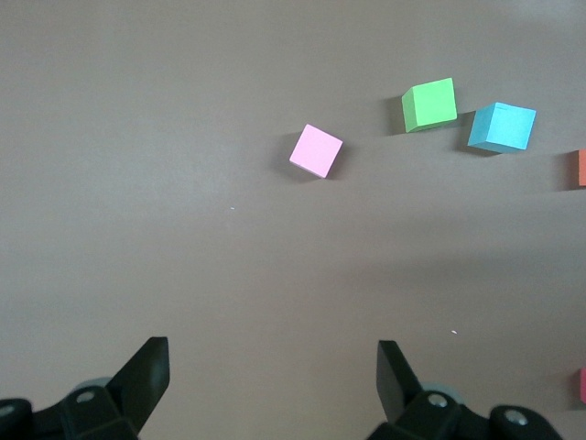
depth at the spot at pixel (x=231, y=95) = 584 mm
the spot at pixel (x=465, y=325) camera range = 612 mm
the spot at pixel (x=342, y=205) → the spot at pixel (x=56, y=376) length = 596 mm
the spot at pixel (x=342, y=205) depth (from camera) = 597 mm
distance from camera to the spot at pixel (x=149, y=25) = 576 mm
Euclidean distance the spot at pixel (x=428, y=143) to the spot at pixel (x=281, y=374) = 471 mm
